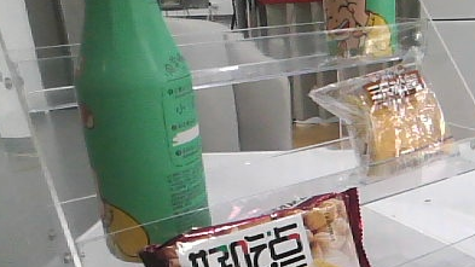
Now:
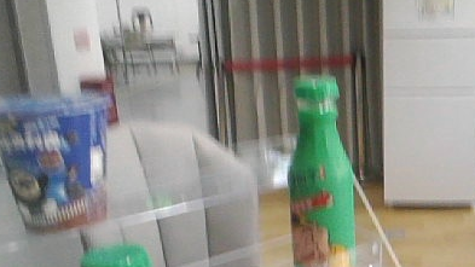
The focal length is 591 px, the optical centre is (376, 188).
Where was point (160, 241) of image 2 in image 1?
hidden
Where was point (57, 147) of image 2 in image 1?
out of view
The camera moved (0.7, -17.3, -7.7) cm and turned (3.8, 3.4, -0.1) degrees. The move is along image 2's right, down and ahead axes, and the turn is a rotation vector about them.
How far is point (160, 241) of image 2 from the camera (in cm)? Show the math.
In image 1: hidden, so can't triangulate
Depth by eye: about 137.6 cm
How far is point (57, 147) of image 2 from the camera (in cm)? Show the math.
In image 1: out of view, so can't triangulate
Depth by eye: about 47.2 cm
